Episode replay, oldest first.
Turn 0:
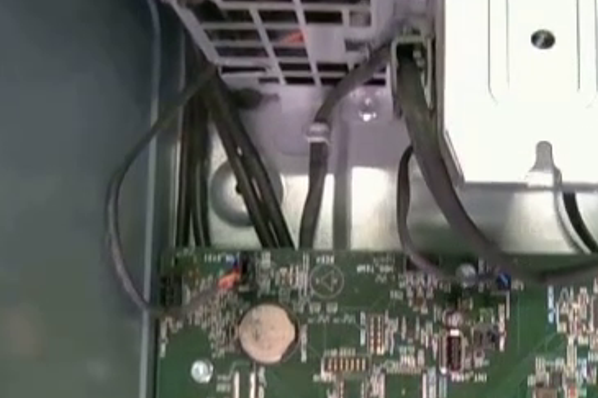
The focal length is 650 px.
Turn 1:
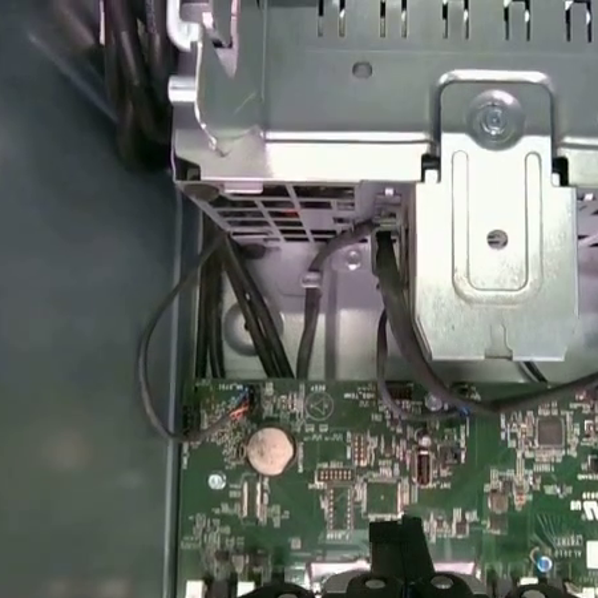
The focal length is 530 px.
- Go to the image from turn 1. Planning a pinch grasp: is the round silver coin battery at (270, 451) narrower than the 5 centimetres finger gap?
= Yep
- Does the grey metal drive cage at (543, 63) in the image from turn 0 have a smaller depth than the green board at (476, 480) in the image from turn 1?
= Yep
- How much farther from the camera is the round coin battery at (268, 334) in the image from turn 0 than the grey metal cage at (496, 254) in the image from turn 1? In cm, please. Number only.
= 7.2
